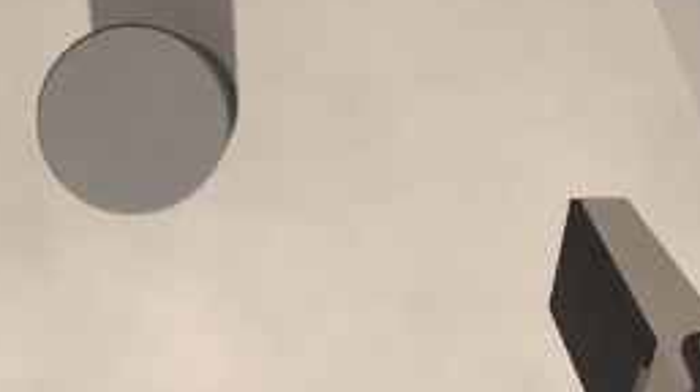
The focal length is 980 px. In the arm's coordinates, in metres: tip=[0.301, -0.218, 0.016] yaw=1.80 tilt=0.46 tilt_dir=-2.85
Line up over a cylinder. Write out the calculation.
Cylinder: at (134, 118)
Spot straight below the gripper: (244, 181)
Gap right in the picture ~ -0.019 m
Gap up in the picture ~ 0.020 m
Picture right, in the arm's axes = (cos(yaw), sin(yaw)) = (cos(1.80), sin(1.80)) = (-0.227, 0.974)
Picture up, in the arm's axes = (-sin(yaw), cos(yaw)) = (-0.974, -0.227)
Move = gap right * picture right + gap up * picture up = -0.019 * (-0.227, 0.974) + 0.020 * (-0.974, -0.227) = (-0.015, -0.023) m
Target = tip + move = (0.301, -0.218) + (-0.015, -0.023) = (0.286, -0.241) m
Distance to move = sqrt((-0.015)**2 + (-0.023)**2) = 0.027 m
Lined up already (within 0.02 m)? 0.027 >= 0.02, so no
